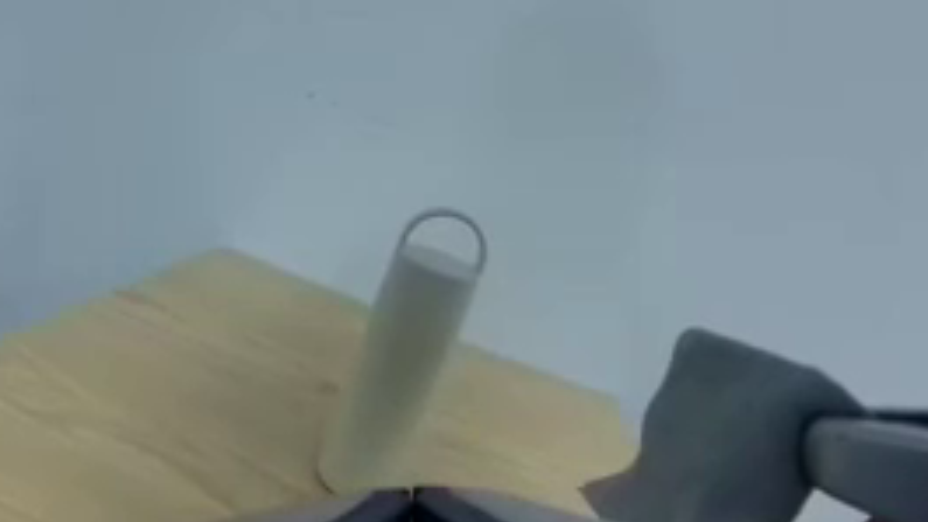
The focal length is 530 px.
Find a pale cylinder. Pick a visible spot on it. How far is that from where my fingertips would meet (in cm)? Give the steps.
Where the fingertips would meet: pixel (435, 463), depth ~ 11.0 cm
Pale cylinder: pixel (414, 348), depth ~ 32.0 cm
Ahead = object depth - fingertip depth = 32.0 - 11.0 = 21.0 cm
Right of the fingertips ~ 0.1 cm
Down from the fingertips ~ 2.6 cm
Total distance = sqrt(ahead**2 + right**2 + down**2) = sqrt(21.0**2 + 0.1**2 + 2.6**2) = 21.2 cm
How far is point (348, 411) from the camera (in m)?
0.35
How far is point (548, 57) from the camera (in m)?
0.65
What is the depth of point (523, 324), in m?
0.70
